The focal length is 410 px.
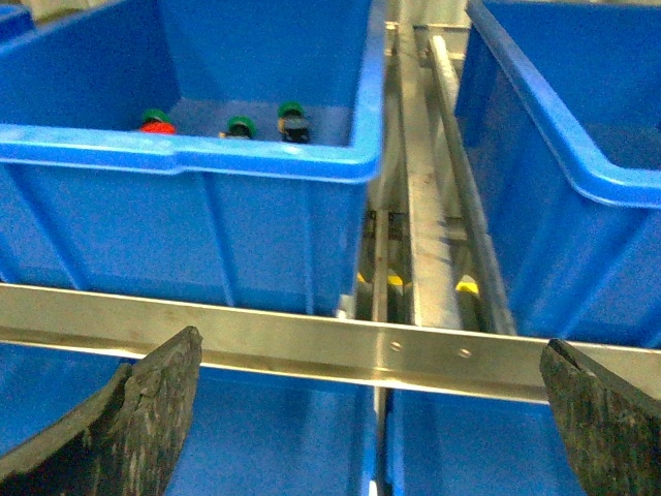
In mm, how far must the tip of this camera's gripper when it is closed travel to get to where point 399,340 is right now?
211

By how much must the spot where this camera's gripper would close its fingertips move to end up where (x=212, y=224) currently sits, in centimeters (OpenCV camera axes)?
(-8.8, -4.1, 17.3)

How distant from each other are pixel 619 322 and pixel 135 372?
33.2cm

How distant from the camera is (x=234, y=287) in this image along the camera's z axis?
1.077ft

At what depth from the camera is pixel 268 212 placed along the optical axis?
0.27m

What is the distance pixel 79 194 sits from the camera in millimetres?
276

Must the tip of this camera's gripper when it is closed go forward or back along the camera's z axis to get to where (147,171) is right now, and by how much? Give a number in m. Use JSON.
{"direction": "forward", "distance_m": 0.133}

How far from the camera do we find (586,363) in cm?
8.8

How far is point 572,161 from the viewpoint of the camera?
0.24 metres

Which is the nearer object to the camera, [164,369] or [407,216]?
[164,369]

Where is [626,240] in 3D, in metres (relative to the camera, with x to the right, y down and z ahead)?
(0.179, -0.009, 0.247)

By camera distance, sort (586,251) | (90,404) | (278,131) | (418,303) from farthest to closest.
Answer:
(278,131) → (418,303) → (586,251) → (90,404)

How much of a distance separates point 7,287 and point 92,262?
5.7 centimetres

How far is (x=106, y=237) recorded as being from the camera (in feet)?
1.00

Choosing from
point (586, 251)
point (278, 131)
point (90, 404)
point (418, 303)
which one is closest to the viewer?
point (90, 404)

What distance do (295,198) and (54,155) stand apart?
5.64 inches

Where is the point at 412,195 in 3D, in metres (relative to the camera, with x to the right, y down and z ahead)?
(0.095, -0.067, 0.476)

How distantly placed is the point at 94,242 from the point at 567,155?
333mm

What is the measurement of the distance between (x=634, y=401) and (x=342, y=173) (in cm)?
17.7

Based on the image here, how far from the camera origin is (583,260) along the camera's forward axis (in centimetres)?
26.4

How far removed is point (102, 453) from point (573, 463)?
0.303 ft

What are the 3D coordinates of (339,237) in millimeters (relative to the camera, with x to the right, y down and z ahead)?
(6, -12, 281)

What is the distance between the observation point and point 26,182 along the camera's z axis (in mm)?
271

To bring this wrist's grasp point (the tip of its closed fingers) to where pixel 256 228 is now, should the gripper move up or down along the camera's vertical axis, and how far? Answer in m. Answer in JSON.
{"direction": "up", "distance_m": 0.039}

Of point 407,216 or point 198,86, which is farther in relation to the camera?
point 198,86

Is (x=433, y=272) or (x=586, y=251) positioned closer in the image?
(x=586, y=251)

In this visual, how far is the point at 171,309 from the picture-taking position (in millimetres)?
295
